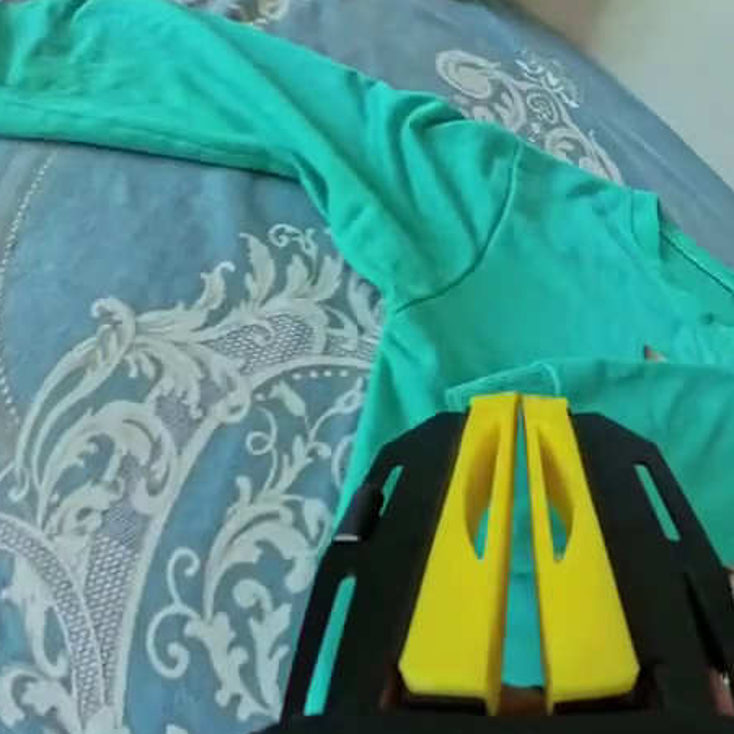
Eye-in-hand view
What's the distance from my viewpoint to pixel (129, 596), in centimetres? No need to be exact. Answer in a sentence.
The estimated depth of pixel (129, 596) from the camera is 18cm.

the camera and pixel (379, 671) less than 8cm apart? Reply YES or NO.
YES

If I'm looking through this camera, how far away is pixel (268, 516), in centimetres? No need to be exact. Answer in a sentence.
The range from the camera to pixel (268, 516) is 22cm.

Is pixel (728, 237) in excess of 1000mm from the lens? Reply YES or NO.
NO

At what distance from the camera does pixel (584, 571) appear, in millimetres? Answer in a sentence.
The camera sees pixel (584, 571) at a depth of 66mm.

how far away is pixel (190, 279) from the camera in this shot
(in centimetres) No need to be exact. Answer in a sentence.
Pixel (190, 279) is at a depth of 26cm.

